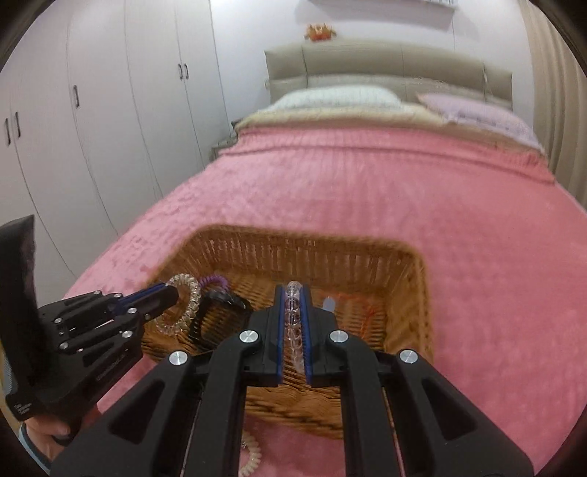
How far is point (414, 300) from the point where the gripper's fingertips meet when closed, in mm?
117

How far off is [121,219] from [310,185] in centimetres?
109.2

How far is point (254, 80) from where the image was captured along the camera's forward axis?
4.975 feet

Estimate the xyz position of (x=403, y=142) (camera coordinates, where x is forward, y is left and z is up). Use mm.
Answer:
(732, -423, 366)

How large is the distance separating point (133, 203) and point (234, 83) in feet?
4.28

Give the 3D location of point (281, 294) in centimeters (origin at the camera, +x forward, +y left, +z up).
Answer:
(11.1, 0.6, -2.8)

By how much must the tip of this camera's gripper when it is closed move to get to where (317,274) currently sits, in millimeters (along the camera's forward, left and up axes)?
(130, -27, -5)

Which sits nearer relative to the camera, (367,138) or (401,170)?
(401,170)

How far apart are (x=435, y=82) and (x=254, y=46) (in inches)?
55.00

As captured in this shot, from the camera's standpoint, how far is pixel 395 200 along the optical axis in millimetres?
420

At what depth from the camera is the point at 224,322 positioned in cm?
23.2

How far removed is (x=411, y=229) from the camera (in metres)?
0.34

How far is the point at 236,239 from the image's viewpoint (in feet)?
0.93

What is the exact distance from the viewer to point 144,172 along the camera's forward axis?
109.0 cm

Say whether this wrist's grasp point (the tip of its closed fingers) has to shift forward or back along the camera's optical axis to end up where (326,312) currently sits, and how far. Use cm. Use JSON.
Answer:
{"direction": "back", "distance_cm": 3.0}

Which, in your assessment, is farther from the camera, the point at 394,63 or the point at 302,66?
the point at 302,66

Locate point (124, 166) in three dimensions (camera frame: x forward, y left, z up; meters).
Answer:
(0.947, 0.924, 0.399)

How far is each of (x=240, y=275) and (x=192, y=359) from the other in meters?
0.23

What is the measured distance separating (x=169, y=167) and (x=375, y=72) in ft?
4.90

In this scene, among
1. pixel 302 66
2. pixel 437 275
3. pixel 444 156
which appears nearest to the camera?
pixel 437 275

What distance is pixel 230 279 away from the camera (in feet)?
0.93

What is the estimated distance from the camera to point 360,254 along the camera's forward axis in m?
0.23

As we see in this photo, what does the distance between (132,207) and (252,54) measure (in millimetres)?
1482

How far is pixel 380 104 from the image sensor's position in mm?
842

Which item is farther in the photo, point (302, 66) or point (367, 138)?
point (302, 66)

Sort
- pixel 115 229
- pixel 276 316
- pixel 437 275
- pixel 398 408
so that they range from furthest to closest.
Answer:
pixel 115 229 > pixel 437 275 > pixel 276 316 > pixel 398 408

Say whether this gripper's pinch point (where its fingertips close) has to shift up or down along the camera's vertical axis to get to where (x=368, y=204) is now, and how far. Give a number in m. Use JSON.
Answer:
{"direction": "up", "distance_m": 0.101}
